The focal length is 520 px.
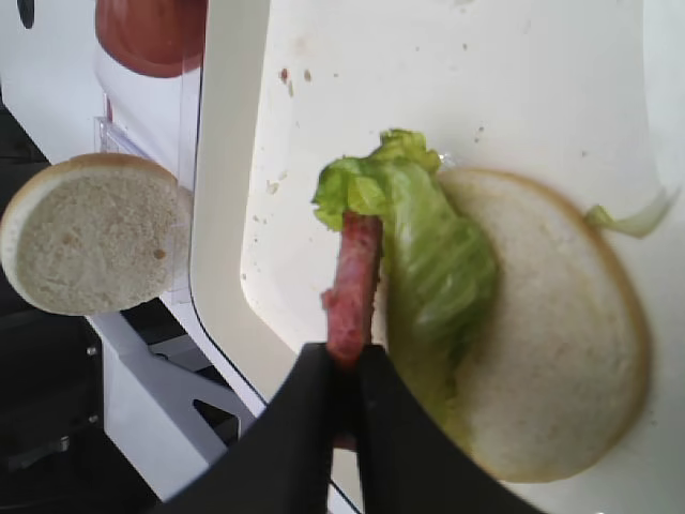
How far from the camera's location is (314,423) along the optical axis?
0.278ft

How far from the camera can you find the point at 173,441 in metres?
0.417

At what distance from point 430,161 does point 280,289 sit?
0.427 feet

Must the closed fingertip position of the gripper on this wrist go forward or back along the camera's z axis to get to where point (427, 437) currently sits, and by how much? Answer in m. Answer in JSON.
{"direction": "back", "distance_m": 0.040}

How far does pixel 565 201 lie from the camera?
136 millimetres

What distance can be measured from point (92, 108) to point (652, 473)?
0.409 meters

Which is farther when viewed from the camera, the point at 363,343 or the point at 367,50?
the point at 367,50

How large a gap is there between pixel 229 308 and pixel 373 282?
167 millimetres

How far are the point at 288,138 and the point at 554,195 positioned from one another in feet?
0.398

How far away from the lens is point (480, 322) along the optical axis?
138 millimetres

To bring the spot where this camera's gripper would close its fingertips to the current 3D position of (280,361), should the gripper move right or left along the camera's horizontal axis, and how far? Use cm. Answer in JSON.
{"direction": "left", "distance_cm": 3.0}

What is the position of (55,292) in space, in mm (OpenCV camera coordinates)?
(-147, 26, 267)

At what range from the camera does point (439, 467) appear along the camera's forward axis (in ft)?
0.235

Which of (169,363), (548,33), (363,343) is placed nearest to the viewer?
(363,343)

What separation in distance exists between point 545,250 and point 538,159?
1.02 inches

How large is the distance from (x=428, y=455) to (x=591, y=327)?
2.82 inches

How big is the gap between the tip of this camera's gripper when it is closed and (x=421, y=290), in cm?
3.0

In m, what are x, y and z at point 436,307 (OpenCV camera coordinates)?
(0.023, 0.017, 0.130)

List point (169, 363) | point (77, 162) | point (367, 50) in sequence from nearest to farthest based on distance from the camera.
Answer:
1. point (367, 50)
2. point (77, 162)
3. point (169, 363)

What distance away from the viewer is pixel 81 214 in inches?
9.95

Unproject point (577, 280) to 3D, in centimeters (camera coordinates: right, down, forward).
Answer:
(5.6, 1.0, 12.8)

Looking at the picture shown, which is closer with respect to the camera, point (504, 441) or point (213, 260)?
point (504, 441)

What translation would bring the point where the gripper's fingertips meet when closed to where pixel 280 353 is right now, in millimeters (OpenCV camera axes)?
(-31, 21, 132)

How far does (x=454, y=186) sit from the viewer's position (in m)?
0.147

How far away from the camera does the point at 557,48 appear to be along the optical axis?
133 mm

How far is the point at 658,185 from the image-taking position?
12.1cm
